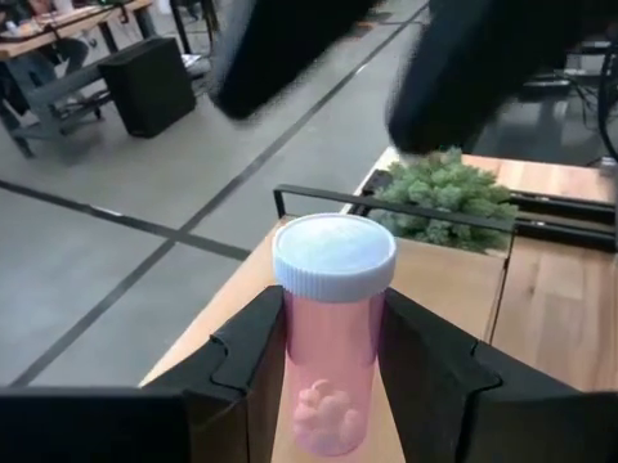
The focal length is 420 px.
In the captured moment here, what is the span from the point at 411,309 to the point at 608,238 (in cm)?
51.5

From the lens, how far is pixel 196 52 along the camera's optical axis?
4114 mm

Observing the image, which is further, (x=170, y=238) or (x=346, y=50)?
(x=346, y=50)

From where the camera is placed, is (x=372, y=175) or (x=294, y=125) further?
(x=294, y=125)

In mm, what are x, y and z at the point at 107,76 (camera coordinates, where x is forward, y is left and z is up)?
(2873, 1410, 1085)

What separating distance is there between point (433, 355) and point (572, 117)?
8.380 ft

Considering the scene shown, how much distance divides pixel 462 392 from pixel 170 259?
202.6cm

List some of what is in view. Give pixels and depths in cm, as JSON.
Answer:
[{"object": "white cap", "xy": [334, 255], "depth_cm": 9.2}, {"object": "pink medicine bottle", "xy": [328, 374], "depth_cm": 9.9}]

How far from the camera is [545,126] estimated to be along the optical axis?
212.6 centimetres

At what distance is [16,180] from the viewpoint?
9.524ft

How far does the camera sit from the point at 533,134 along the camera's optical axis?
2090 mm

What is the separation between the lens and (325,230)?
4.01 inches

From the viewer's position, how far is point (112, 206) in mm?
2432

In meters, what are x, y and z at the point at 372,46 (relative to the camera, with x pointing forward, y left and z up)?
(3.894, -0.591, 1.718)

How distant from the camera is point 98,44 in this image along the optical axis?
3494mm

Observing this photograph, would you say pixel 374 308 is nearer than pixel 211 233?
Yes

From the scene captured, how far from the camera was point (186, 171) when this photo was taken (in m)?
2.615

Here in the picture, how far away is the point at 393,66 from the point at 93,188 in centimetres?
247.9
